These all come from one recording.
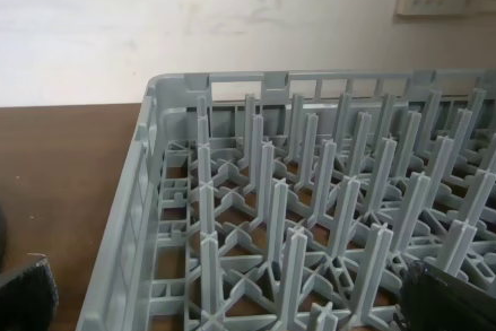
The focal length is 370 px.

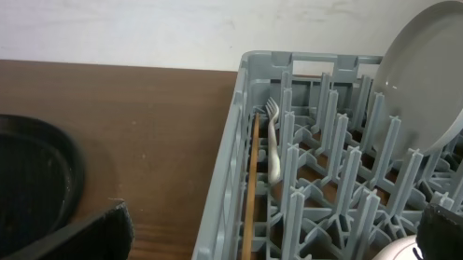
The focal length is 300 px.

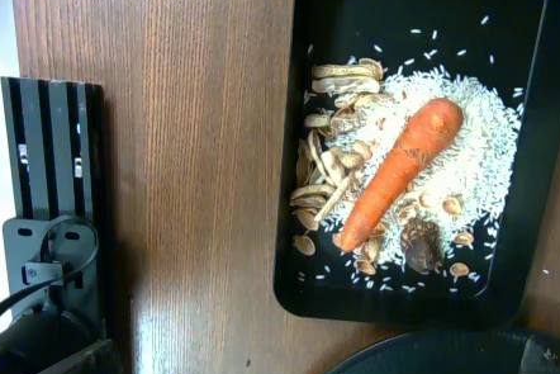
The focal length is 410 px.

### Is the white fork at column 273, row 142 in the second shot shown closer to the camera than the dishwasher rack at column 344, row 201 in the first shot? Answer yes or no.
No

